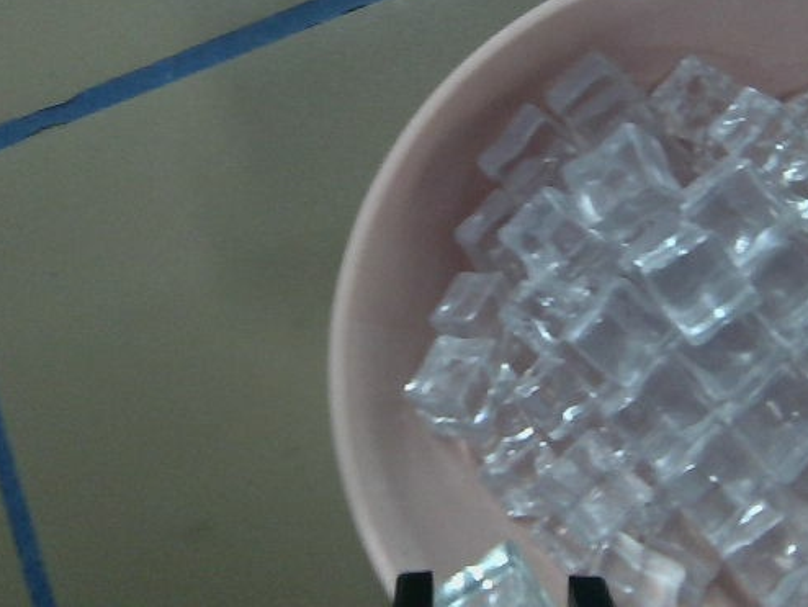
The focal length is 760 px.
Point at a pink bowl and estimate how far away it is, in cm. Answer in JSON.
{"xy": [789, 17], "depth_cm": 19.7}
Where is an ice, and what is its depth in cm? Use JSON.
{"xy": [691, 275], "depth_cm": 20.8}
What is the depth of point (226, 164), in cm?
29.2
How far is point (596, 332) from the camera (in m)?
0.215
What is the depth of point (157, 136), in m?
0.296
